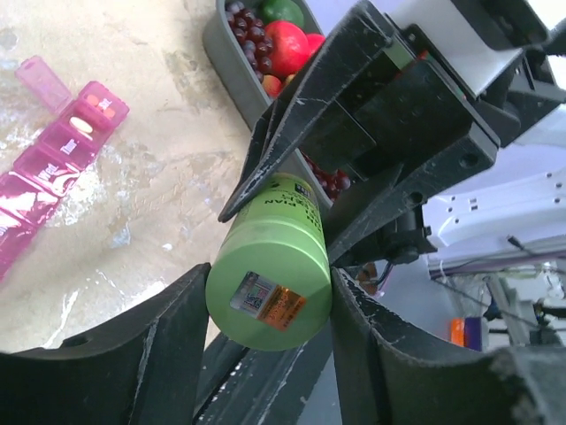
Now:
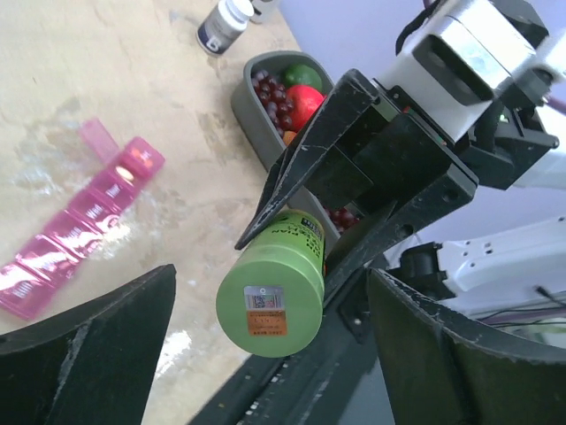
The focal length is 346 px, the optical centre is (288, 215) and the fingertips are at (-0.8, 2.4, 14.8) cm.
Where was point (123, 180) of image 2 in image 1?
[80, 133]
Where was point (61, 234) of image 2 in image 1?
[10, 199]
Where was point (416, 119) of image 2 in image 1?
[435, 67]
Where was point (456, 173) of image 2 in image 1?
[478, 135]
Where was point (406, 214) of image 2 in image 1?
[415, 181]
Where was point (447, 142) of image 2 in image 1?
[468, 96]
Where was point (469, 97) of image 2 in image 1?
[502, 41]
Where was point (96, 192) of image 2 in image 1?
[48, 148]
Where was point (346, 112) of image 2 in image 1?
[353, 57]
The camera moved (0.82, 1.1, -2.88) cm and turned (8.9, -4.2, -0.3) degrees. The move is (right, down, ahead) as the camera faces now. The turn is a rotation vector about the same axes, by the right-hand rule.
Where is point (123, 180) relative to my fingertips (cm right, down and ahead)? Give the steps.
In image 1: (80, 133)
Lens distortion: small
Corrected for the turn = (80, 133) rotated by (-8.9, 4.2, 0.3) degrees = (118, 189)
Shift in y = 189 - 180 = 9 px, too small to triangulate
Depth by eye ~ 34.0 cm
Right of the camera ~ -16.4 cm
Down from the camera ~ -3.5 cm
From the fingertips = (right, down, depth) - fingertips = (-16.4, -3.5, 34.0) - (-0.8, 2.4, 14.8) = (-15.6, -5.9, 19.2) cm
Would the fingertips close on that exact spot? no
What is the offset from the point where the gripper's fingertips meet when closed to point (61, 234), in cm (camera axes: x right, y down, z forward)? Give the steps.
In image 1: (10, 199)
Lens distortion: small
Corrected for the turn = (10, 199) rotated by (-8.9, 4.2, 0.3) degrees = (48, 251)
Shift in y = 251 - 234 = 17 px
Pixels from centre = 251 - 215 = 36 px
Depth = (focal length * move down - pixels from centre * move ahead) / shift = (346 * 1.1 - 36 * (-2.88)) / 17 = (380.6 - (-103.68)) / 17 = 484.28 / 17 = 28.5 cm
Right of the camera ~ -19.0 cm
Down from the camera ~ 1.6 cm
From the fingertips = (right, down, depth) - fingertips = (-19.0, 1.6, 28.5) - (-0.8, 2.4, 14.8) = (-18.2, -0.8, 13.7) cm
Would the fingertips close on that exact spot? no
